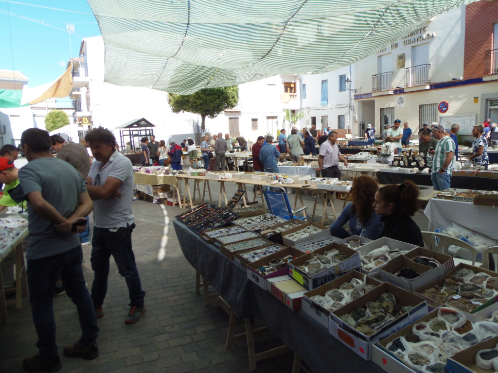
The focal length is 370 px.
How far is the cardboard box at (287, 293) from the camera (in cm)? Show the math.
Opposite edges: (267, 280), (301, 306)
True span: about 26.4 cm
Span in the image = sqrt((301 - 267)^2 + (306 - 280)^2) = 43 px
Distance from the camera = focal length * true span / span in the image = 370 * 26.4 / 43 = 227.2 cm
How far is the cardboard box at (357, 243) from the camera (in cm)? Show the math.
Opposite edges: (337, 242), (373, 241)
True span: about 28.9 cm
Span in the image = sqrt((373 - 337)^2 + (242 - 241)^2) = 36 px
Distance from the camera = focal length * true span / span in the image = 370 * 28.9 / 36 = 297.0 cm
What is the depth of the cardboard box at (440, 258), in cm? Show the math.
Opposite edges: (404, 255), (454, 266)
True span: about 33.7 cm
Span in the image = sqrt((454 - 404)^2 + (266 - 255)^2) = 51 px
Distance from the camera = focal length * true span / span in the image = 370 * 33.7 / 51 = 244.5 cm
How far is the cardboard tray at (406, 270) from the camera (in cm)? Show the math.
Opposite edges: (385, 265), (428, 282)
True span: about 28.4 cm
Span in the image = sqrt((428 - 385)^2 + (282 - 265)^2) = 46 px
Distance from the camera = focal length * true span / span in the image = 370 * 28.4 / 46 = 228.4 cm
